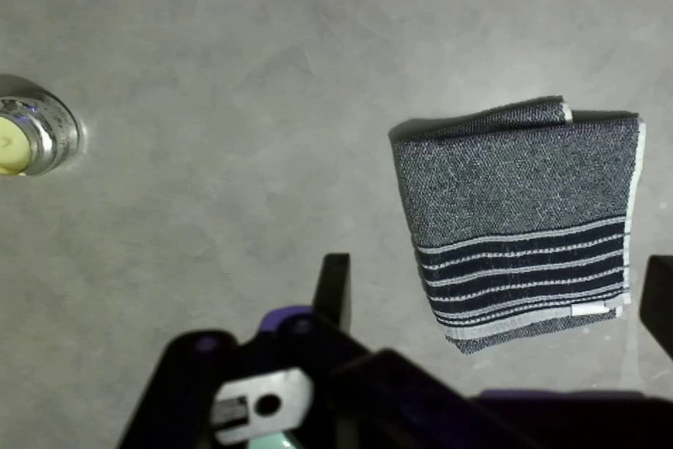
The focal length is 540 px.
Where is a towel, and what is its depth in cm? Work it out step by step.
Pixel: (518, 175)
Edge pixels: (414, 247), (634, 194)
Span in pixels = sqrt((634 - 414)**2 + (247 - 194)**2) = 226 px
True span ~ 23.5 cm
Distance from the camera = focal length * true span / span in pixels = 540 * 23.5 / 226 = 56.2 cm
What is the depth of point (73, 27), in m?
0.51
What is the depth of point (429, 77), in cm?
52.9
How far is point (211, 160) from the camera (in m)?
0.57
